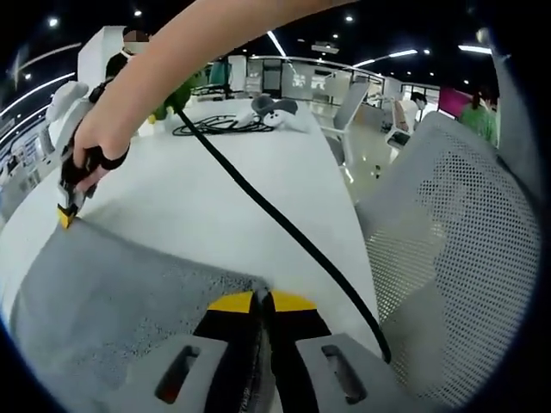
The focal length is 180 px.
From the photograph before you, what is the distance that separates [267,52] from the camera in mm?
4395

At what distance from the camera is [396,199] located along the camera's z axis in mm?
166

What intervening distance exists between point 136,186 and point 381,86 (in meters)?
6.898

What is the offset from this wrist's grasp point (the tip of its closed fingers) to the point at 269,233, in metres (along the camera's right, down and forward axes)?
(0.003, -0.028, 0.051)

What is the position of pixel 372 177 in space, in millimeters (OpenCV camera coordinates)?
(1321, -412, 2050)

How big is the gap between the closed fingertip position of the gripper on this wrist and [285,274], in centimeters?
2.2

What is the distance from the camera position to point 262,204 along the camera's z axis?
0.199 metres

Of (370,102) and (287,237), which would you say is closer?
(287,237)

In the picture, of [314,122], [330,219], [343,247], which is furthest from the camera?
[314,122]

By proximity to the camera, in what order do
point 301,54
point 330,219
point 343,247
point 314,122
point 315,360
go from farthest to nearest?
point 301,54 > point 314,122 > point 330,219 > point 343,247 > point 315,360

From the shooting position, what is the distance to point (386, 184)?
0.186 meters

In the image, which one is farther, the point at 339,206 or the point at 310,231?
the point at 339,206

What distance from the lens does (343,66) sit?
4.196m

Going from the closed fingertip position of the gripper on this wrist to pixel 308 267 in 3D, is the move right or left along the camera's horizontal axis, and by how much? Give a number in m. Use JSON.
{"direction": "right", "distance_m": 0.036}

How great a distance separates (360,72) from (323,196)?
6628 mm

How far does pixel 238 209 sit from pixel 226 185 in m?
0.056

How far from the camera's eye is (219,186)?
23.9cm

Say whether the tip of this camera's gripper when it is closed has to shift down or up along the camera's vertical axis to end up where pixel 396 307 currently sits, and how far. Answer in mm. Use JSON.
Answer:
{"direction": "down", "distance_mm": 31}

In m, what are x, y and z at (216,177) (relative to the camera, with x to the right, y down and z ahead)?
(-0.077, -0.047, 0.256)

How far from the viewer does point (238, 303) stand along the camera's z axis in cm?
9.0

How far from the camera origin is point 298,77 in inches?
187.33

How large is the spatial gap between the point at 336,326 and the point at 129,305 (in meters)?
0.160

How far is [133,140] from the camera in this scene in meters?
0.478

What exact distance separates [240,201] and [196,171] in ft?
0.372

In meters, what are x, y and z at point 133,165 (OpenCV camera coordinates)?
(-0.290, -0.095, 0.304)

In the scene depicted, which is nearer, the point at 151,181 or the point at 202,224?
the point at 202,224
